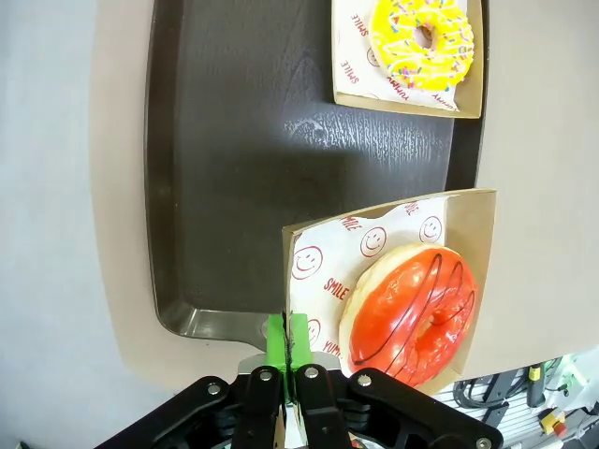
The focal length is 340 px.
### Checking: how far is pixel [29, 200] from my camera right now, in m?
0.278 m.

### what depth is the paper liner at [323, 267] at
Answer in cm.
15.7 cm.

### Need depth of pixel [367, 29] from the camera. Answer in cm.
24.4 cm.

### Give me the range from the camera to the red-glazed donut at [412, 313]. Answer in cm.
15.6 cm.

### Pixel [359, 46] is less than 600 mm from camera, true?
Yep.

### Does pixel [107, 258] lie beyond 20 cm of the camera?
Yep.

